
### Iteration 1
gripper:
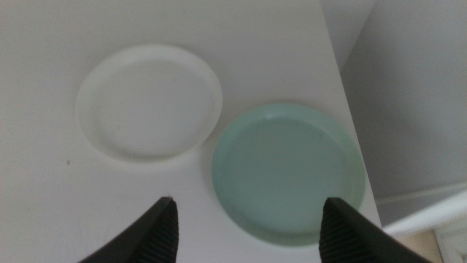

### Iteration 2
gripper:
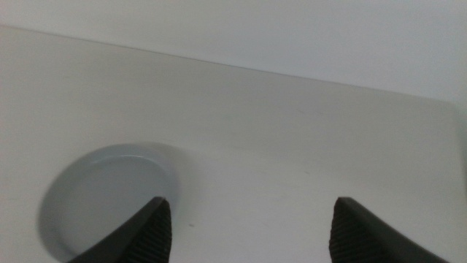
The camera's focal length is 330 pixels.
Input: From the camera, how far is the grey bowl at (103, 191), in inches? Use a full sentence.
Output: Relative to the camera, the grey bowl at (103, 191) sits at a depth of 19.2 inches.
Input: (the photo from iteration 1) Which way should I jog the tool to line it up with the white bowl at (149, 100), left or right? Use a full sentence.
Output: Relative to the gripper, the white bowl at (149, 100) is on the left.
